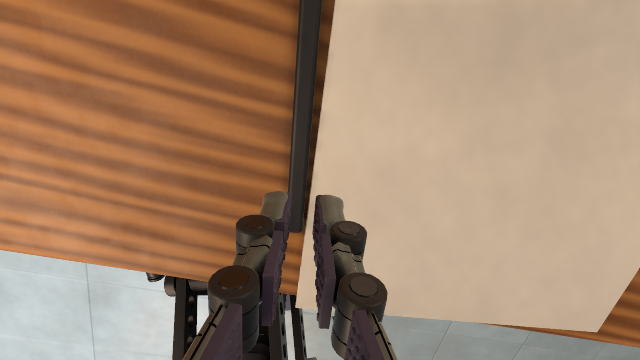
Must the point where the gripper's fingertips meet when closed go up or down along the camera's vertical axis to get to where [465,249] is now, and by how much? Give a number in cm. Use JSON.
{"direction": "down", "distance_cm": 4.5}

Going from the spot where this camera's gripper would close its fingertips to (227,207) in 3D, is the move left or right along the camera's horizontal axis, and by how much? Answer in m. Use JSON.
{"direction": "left", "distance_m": 0.077}

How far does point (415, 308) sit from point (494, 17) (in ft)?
0.923

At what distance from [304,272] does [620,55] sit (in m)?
0.320

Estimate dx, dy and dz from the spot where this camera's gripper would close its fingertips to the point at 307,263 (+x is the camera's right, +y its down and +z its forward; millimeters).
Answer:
(-4, 60, 169)

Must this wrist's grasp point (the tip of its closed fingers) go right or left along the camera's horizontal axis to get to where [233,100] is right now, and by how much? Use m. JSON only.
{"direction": "left", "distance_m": 0.061}

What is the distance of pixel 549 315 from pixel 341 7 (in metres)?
0.384

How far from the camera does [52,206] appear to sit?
27.9 centimetres

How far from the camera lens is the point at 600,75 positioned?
24.1cm

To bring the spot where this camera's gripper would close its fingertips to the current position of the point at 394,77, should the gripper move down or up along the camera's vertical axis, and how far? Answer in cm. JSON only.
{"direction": "up", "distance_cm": 10.3}

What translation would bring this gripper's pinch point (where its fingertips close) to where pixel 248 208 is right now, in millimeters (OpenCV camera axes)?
(-58, 3, 146)

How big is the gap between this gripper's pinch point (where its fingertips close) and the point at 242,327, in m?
0.054

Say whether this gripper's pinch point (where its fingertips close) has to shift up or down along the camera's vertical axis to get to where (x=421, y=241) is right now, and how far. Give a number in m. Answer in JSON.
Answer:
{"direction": "down", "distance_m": 0.036}

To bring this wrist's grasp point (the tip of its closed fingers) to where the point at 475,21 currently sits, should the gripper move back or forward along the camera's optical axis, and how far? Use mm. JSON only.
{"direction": "forward", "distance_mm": 87}

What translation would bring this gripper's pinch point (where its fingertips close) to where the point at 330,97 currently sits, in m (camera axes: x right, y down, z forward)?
(0.017, -0.089, 0.106)

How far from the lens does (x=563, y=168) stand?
27.2cm

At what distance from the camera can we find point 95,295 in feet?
4.297

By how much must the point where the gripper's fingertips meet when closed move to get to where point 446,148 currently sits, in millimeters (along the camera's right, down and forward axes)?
(116, -51, 125)

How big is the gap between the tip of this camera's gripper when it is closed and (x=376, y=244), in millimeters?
178

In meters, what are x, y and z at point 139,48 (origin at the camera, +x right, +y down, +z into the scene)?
(-0.135, -0.098, 0.229)
